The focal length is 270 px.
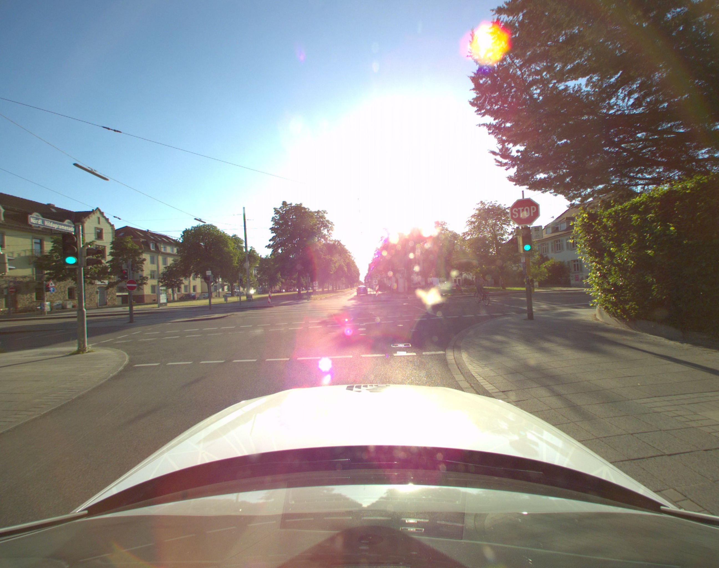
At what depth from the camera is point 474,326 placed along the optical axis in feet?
29.6

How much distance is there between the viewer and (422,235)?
104 ft

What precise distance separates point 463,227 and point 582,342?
33.6 meters

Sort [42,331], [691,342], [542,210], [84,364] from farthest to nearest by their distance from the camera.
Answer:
[42,331], [542,210], [84,364], [691,342]

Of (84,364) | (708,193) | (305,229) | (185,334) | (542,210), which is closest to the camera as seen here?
(708,193)

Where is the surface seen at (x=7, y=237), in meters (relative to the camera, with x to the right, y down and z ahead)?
(-47.44, -5.86, 35.76)

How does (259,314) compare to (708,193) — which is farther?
(259,314)

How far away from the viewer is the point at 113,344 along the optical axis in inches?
344

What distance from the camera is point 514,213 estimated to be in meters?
9.10

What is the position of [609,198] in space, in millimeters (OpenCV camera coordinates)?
(7455, -2512, 8205)

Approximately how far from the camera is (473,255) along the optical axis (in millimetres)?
34573

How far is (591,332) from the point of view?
250 inches

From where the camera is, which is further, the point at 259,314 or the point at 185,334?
the point at 259,314

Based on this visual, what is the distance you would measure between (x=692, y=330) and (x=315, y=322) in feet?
33.9

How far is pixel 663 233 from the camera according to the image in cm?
487

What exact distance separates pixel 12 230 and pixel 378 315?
53963 mm

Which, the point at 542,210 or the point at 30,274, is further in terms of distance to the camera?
the point at 30,274

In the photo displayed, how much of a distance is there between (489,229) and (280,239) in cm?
2700

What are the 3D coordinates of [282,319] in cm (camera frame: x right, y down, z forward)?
(-396, 175, 1295)

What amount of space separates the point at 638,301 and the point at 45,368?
12655 mm

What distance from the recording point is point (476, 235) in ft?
113

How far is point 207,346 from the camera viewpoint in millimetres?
7369

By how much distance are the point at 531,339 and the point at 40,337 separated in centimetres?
1779
